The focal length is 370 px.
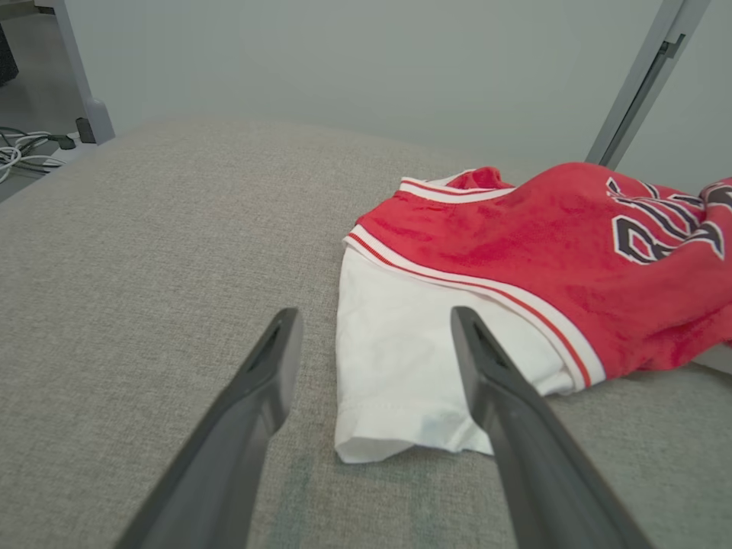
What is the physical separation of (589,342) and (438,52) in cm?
60.5

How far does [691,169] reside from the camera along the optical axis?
664 millimetres

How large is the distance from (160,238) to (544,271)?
229 millimetres

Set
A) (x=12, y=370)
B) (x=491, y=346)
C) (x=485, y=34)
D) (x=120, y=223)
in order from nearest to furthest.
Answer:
1. (x=491, y=346)
2. (x=12, y=370)
3. (x=120, y=223)
4. (x=485, y=34)

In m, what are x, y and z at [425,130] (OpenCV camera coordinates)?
(0.110, -0.268, 0.704)

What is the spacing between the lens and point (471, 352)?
0.084 metres

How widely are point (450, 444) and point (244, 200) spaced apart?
220 millimetres

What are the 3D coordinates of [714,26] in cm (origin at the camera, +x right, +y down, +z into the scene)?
(53.0, -38.1, 53.0)

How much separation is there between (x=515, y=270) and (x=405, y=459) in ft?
0.368

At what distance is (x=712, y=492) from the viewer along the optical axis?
0.481 ft

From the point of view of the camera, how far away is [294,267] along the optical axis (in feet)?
0.744

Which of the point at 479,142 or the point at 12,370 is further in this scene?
the point at 479,142

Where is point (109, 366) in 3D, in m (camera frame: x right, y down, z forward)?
(-0.117, 0.042, 0.173)

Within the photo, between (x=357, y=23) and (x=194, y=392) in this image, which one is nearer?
(x=194, y=392)

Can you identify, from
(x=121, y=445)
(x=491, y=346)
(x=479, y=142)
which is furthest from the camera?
(x=479, y=142)

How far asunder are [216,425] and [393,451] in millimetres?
86

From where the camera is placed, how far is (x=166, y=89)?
29.25 inches

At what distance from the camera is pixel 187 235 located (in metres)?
0.244

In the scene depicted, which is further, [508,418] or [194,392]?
[194,392]

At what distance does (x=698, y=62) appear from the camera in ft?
1.845

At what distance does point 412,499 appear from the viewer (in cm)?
14.0

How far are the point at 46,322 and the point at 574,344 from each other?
0.838ft

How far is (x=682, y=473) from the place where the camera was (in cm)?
15.2
